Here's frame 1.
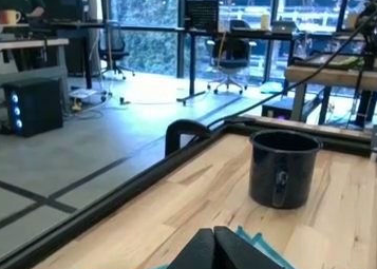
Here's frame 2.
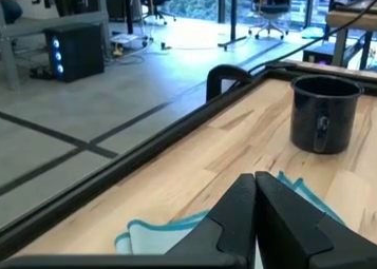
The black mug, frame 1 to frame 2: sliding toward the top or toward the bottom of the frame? toward the top
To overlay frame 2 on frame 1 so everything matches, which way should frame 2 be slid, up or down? down
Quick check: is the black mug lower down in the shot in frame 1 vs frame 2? yes
